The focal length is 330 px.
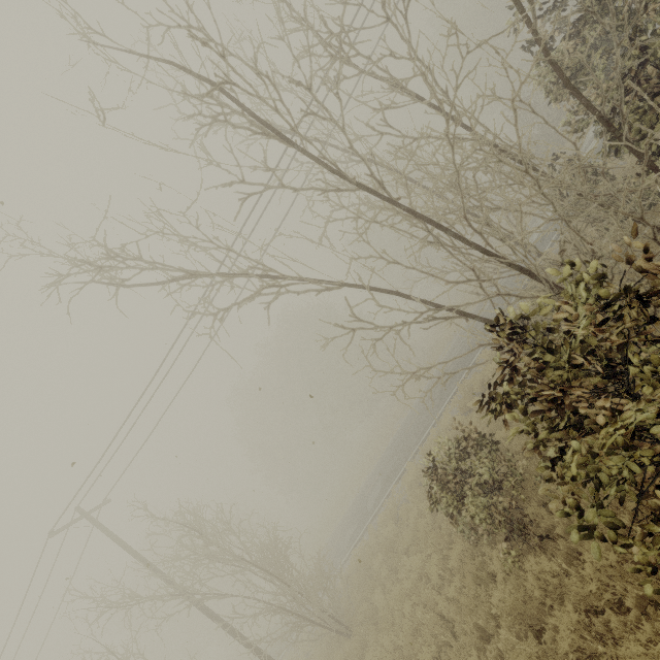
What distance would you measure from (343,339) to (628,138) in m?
32.8

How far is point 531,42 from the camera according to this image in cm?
729

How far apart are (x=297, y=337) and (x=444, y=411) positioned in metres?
23.3

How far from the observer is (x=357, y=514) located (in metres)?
21.2

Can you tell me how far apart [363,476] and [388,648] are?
19275 millimetres

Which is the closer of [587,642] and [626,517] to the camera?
[587,642]

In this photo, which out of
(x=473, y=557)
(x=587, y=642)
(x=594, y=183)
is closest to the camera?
(x=587, y=642)

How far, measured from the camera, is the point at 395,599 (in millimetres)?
10258

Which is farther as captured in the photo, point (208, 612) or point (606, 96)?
point (208, 612)

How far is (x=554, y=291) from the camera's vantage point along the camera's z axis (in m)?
5.35

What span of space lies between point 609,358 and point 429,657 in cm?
745

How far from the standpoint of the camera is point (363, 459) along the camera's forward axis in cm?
3127

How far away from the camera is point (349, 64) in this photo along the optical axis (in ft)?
20.7

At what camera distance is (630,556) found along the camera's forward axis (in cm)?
486

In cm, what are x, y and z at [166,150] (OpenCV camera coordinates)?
(-244, -268, 492)

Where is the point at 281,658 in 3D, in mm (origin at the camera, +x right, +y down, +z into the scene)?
(-2885, 19346, 19438)

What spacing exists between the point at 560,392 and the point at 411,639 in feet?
28.5

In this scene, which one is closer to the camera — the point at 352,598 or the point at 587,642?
the point at 587,642

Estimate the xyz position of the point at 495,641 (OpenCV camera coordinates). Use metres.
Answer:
(3.16, 5.95, 6.29)

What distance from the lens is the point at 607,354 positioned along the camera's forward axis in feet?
14.0

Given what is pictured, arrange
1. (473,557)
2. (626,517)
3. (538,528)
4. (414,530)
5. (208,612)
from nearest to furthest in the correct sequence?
(626,517)
(538,528)
(473,557)
(414,530)
(208,612)
